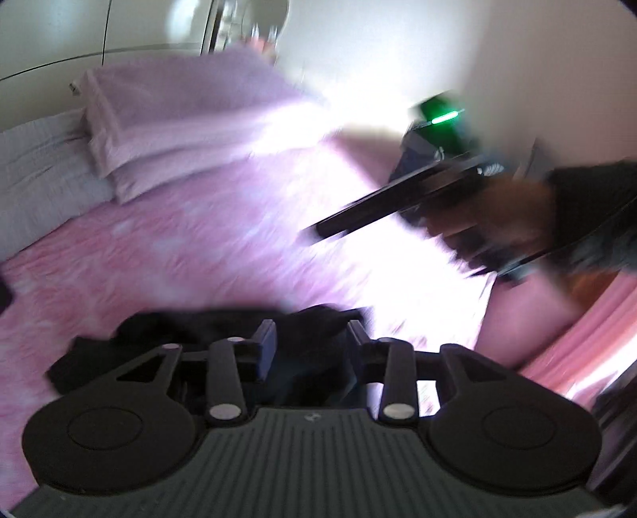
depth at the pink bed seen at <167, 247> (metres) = 0.538
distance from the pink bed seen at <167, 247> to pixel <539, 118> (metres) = 1.456
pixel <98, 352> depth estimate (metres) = 0.324
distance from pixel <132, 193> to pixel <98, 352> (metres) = 0.412
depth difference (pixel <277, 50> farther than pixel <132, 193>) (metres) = 1.070
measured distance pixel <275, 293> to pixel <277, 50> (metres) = 1.907
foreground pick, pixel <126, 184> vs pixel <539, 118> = pixel <126, 184>
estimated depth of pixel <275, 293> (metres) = 0.545
